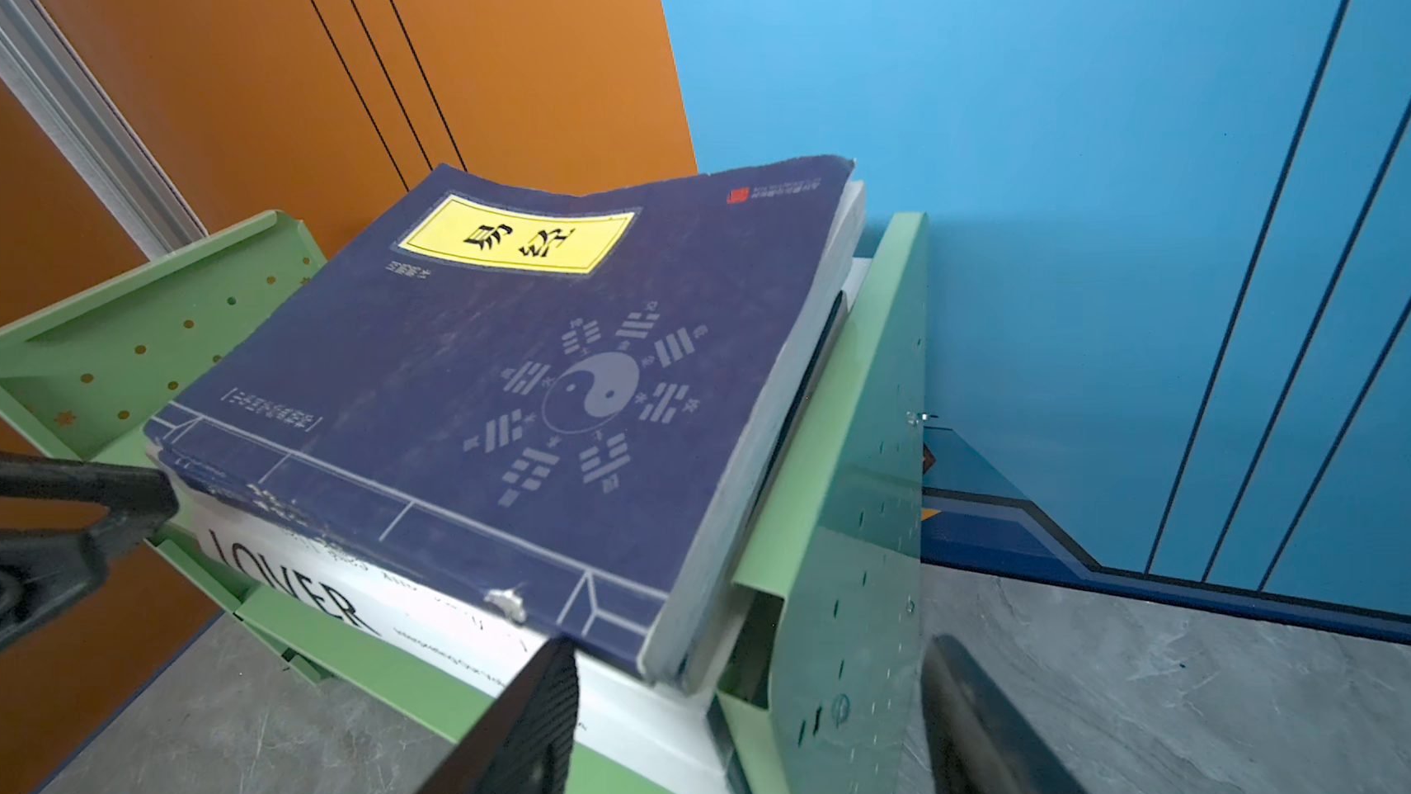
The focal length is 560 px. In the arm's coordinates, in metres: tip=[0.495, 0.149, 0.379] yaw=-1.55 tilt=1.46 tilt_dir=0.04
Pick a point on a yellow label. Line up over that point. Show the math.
Yellow label: pixel (472, 233)
Where the gripper would land: (763, 739)
Offset right in the picture ≈ -0.096 m
Offset up in the picture ≈ 0.144 m
Picture right, in the arm's axes = (cos(yaw), sin(yaw)) = (cos(-1.55), sin(-1.55)) = (0.021, -1.000)
Picture up, in the arm's axes = (-sin(yaw), cos(yaw)) = (1.000, 0.021)
Move = offset right * picture right + offset up * picture up = -0.096 * (0.021, -1.000) + 0.144 * (1.000, 0.021) = (0.142, 0.099) m
New position = tip + move = (0.495, 0.149) + (0.142, 0.099) = (0.637, 0.248) m
Distance to move = sqrt(0.142^2 + 0.099^2) = 0.173 m
Lined up before the move (within 0.02 m)? 0.173 >= 0.02, so no
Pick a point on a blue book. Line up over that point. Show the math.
Blue book: pixel (505, 408)
Where the gripper would land: (763, 739)
Offset right in the picture ≈ -0.058 m
Offset up in the picture ≈ 0.059 m
Picture right, in the arm's axes = (cos(yaw), sin(yaw)) = (cos(-1.55), sin(-1.55)) = (0.021, -1.000)
Picture up, in the arm's axes = (-sin(yaw), cos(yaw)) = (1.000, 0.021)
Move = offset right * picture right + offset up * picture up = -0.058 * (0.021, -1.000) + 0.059 * (1.000, 0.021) = (0.058, 0.059) m
New position = tip + move = (0.495, 0.149) + (0.058, 0.059) = (0.553, 0.208) m
Distance to move = sqrt(0.058^2 + 0.059^2) = 0.083 m
Lined up before the move (within 0.02 m)? 0.083 >= 0.02, so no
